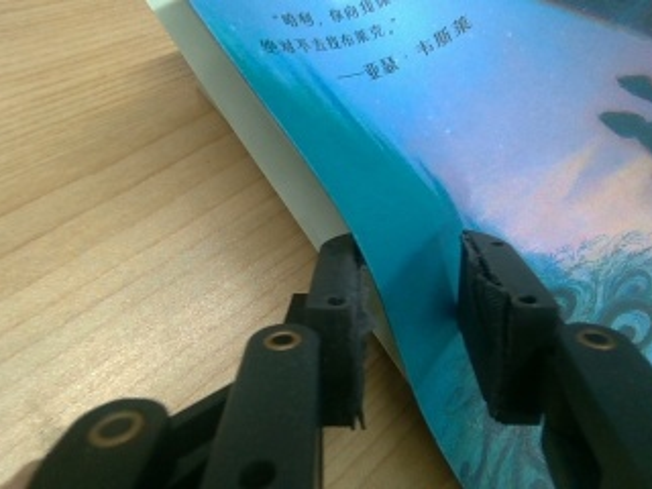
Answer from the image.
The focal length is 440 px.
<question>What's the depth of the cover at (547, 123) in this frame (inches)? Roughly is fine.</question>
<answer>7 inches</answer>
<question>Estimate, in the real 3D scene, the distance from the surface at (45, 208) to the surface at (119, 76). Use inches. Roughly is fine.</question>
<answer>2 inches</answer>
<question>What's the depth to the surface at (490, 100) (inches)? Roughly is fine.</question>
<answer>7 inches</answer>
<question>The surface at (604, 235) vs the surface at (241, 45): is the first one nearer the camera?</question>
<answer>No</answer>
